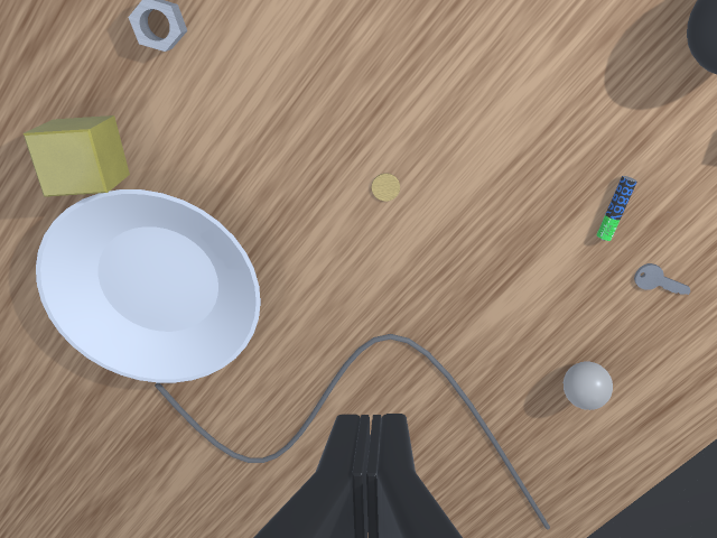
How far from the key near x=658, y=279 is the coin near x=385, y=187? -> 20.8 cm.
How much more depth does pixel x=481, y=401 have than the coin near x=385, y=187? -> 7.8 cm.
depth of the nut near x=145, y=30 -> 36.7 cm.
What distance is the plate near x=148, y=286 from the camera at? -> 44.7 cm.
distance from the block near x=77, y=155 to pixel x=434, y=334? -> 26.4 cm.
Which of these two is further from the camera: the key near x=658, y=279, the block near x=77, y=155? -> The key.
